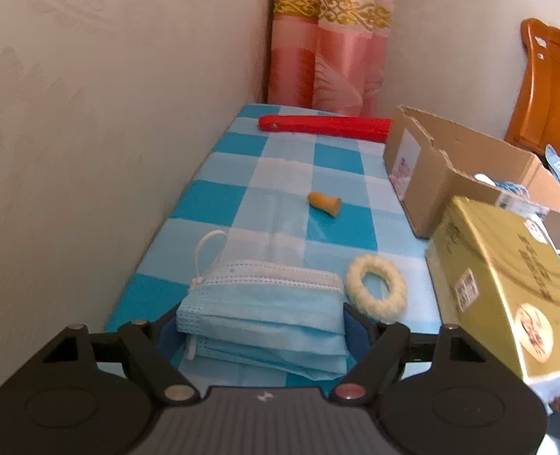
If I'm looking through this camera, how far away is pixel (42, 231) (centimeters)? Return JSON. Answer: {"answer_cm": 8.8}
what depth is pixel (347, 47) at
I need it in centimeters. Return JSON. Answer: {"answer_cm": 39.4}
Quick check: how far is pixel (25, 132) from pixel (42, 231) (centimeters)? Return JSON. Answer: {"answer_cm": 4.1}
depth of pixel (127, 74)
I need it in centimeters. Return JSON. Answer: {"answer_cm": 12.4}
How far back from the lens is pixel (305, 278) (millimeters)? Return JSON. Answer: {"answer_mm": 129}
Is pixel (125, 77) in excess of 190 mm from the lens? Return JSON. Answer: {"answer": false}
